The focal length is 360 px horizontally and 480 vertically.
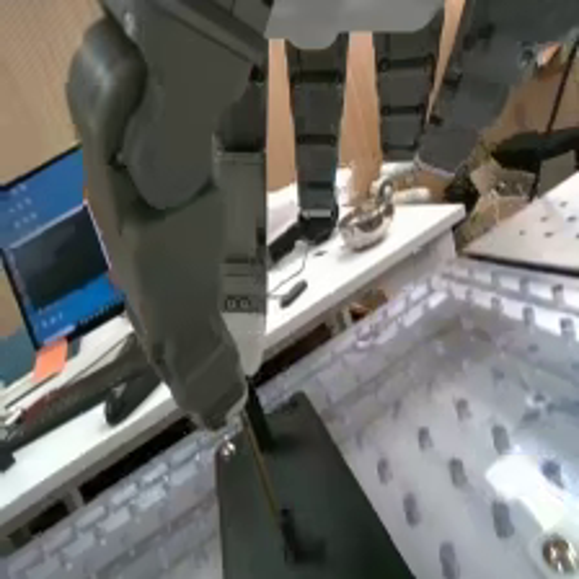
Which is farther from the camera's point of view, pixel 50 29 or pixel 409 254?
pixel 50 29

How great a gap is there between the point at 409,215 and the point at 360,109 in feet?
6.763

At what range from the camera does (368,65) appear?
259.4 centimetres

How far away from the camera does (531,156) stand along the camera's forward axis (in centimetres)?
189.1

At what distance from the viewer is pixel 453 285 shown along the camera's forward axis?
0.962ft

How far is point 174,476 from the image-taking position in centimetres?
25.5

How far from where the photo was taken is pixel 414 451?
17.7 centimetres

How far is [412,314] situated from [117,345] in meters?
0.920

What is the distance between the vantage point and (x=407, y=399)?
0.692ft

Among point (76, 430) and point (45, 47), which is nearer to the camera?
point (76, 430)

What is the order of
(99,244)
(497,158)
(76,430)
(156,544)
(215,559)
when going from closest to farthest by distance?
(215,559)
(156,544)
(76,430)
(99,244)
(497,158)

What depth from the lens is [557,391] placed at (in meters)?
0.168

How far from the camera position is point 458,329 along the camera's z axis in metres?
0.244

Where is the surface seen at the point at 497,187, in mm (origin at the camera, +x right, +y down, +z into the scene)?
(1278, -475, 2201)

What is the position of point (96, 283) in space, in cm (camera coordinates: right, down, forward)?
(-48.7, -0.9, 87.4)

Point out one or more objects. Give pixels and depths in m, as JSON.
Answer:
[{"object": "black plate", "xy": [308, 484], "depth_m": 0.179}, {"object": "small black block", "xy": [298, 541], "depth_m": 0.152}]

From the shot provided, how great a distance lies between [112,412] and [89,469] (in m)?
0.069

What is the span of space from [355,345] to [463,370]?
0.095 m
